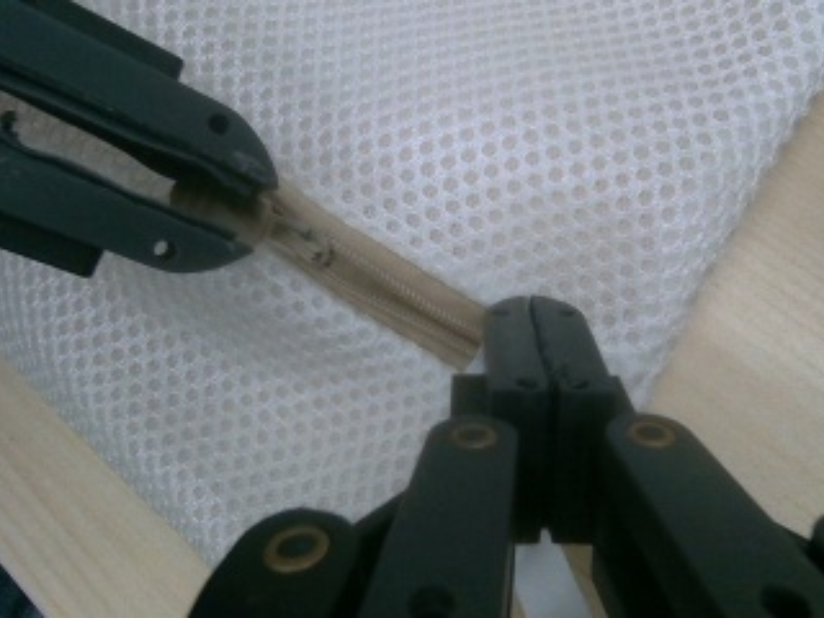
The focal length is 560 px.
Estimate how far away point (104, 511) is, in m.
0.132
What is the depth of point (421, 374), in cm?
10.4
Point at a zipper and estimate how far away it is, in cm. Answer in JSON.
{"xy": [356, 266], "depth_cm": 11.9}
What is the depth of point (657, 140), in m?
0.114
